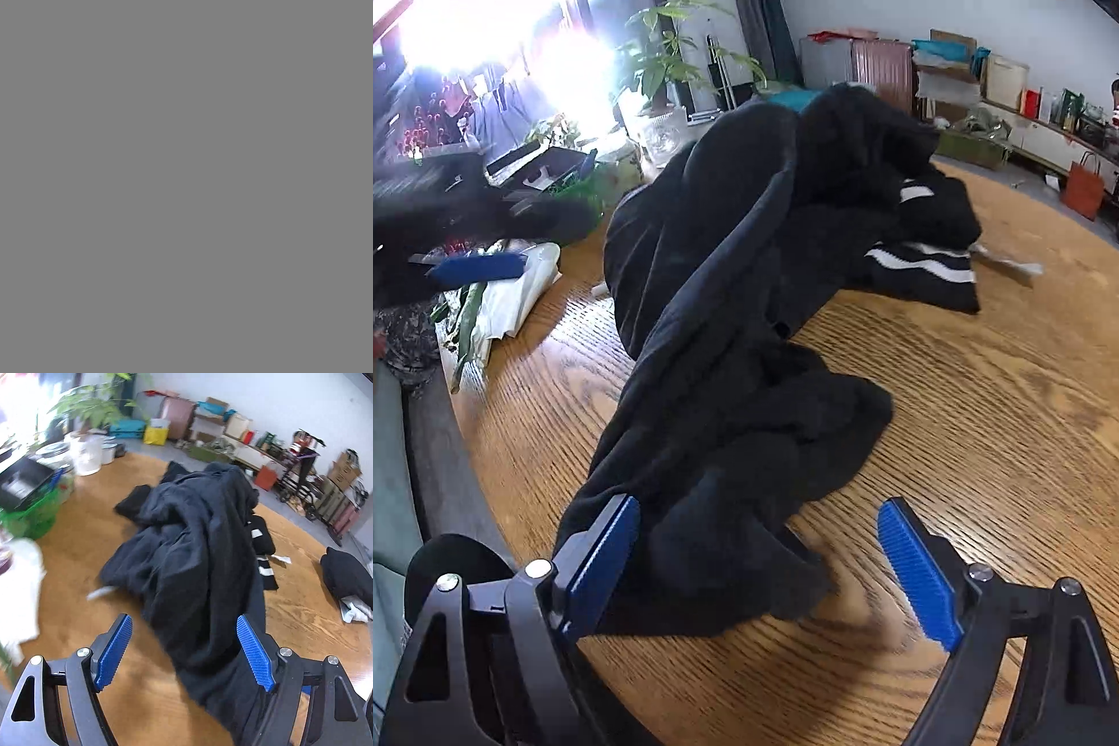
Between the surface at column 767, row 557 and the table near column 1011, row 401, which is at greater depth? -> The table near column 1011, row 401
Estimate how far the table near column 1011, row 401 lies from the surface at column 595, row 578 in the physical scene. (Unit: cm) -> 22.7 cm
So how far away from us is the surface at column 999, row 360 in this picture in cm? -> 19.0 cm
